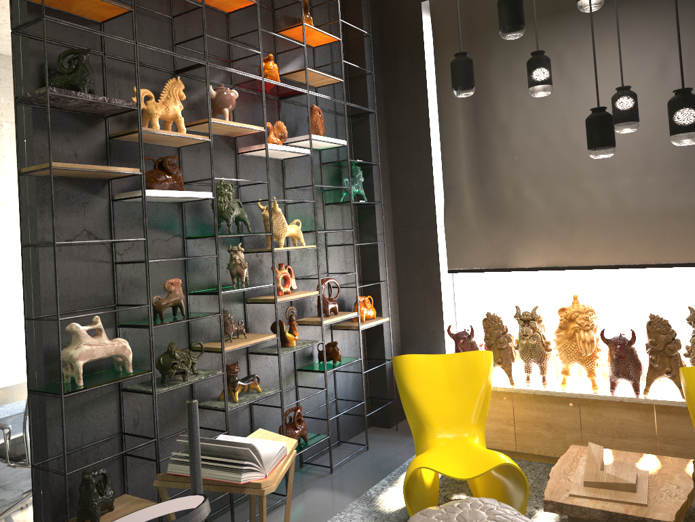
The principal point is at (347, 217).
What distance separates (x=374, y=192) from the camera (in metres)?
5.25

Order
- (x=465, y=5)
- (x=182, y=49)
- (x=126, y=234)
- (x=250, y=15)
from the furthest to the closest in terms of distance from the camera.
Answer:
1. (x=465, y=5)
2. (x=250, y=15)
3. (x=182, y=49)
4. (x=126, y=234)

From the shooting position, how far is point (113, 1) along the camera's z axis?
131 inches

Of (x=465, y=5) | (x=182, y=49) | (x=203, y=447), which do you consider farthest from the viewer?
(x=465, y=5)

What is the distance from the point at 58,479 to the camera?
2862mm

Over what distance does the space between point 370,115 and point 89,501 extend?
3.62 meters

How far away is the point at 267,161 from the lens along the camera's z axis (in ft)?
12.8

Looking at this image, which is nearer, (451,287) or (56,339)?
(56,339)

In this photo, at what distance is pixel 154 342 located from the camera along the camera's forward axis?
3390 mm

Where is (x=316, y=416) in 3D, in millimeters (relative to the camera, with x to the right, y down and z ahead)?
(-237, 1524, 4608)

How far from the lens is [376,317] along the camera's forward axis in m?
5.17

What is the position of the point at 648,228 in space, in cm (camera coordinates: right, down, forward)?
(218, 8, 435)

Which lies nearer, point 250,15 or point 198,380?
point 198,380

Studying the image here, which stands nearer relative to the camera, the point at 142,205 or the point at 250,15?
the point at 142,205

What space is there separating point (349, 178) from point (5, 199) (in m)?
2.54

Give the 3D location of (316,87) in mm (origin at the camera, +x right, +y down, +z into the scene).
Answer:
(-253, -1064, 4919)

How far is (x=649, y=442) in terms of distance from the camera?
12.5ft

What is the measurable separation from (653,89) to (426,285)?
2.36m

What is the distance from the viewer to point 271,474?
9.55ft

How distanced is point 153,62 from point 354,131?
219cm

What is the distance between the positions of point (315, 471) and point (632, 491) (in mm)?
2192

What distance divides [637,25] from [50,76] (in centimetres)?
392

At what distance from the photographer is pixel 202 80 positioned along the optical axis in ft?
12.6
